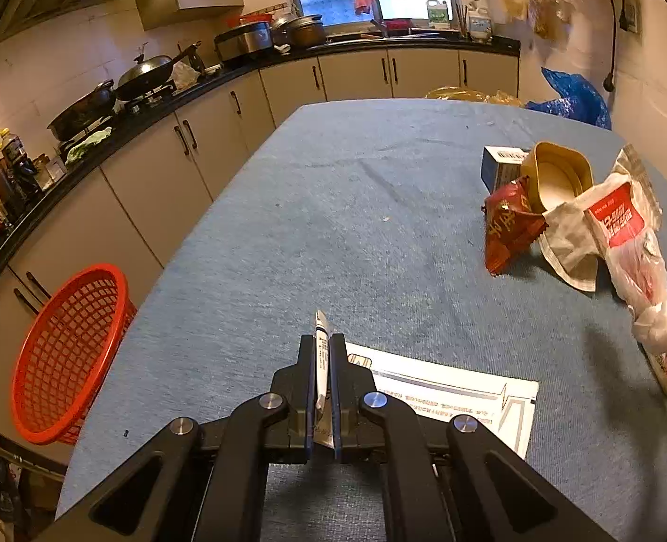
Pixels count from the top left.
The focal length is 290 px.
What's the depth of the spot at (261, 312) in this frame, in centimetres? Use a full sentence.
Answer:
The distance between the lens and the spot at (261, 312) is 17.5 cm.
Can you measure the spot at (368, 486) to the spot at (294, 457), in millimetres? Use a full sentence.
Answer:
The Euclidean distance from the spot at (368, 486) to the spot at (294, 457) measures 63 mm.
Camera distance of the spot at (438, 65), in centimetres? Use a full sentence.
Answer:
The camera is separated from the spot at (438, 65) by 111.3 cm.
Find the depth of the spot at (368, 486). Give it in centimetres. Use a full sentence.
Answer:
The spot at (368, 486) has a depth from the camera of 10.1 cm.
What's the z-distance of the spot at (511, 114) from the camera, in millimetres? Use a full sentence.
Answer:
The camera is separated from the spot at (511, 114) by 372 mm.
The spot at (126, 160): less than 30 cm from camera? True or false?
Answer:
False.
